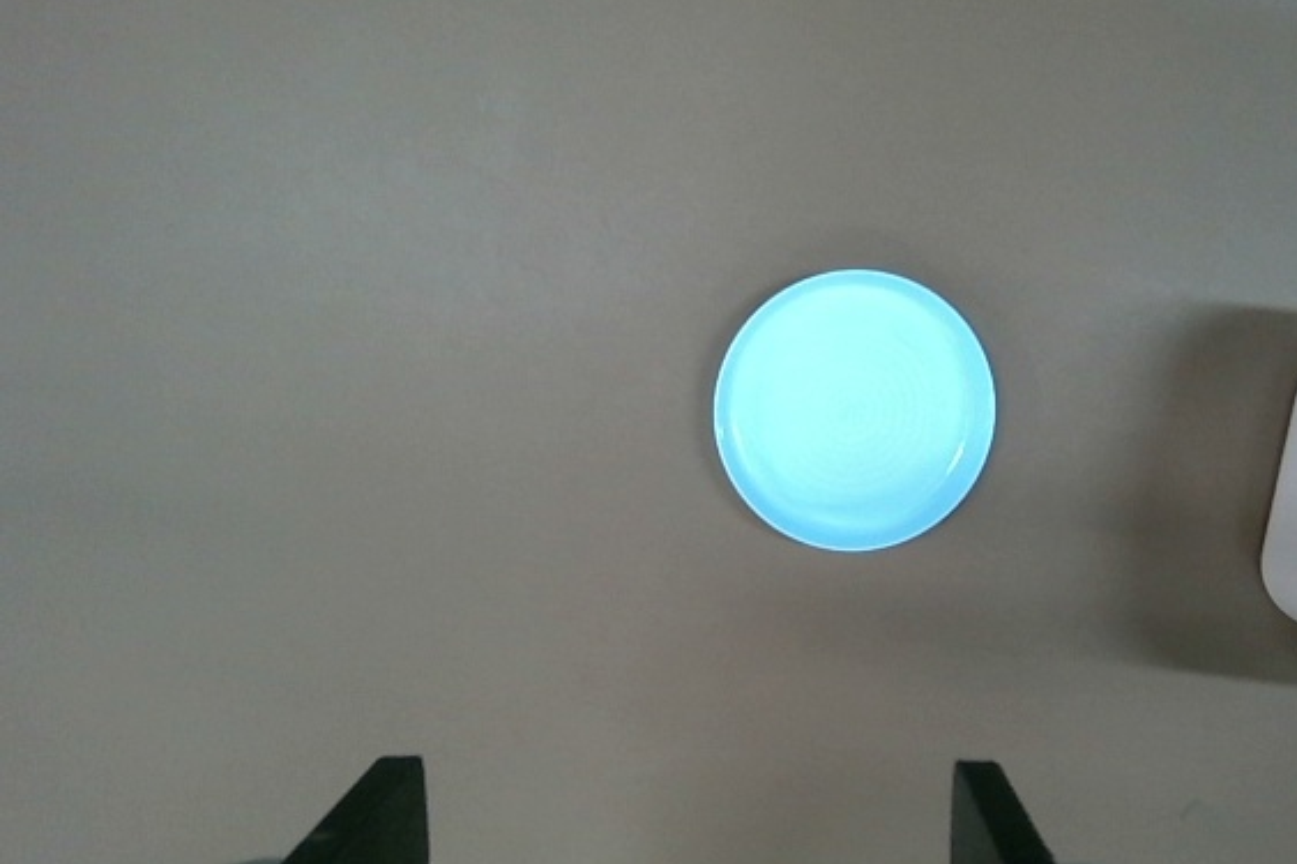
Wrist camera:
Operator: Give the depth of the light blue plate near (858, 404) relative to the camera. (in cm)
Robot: 59.8 centimeters
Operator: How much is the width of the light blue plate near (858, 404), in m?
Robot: 0.184 meters
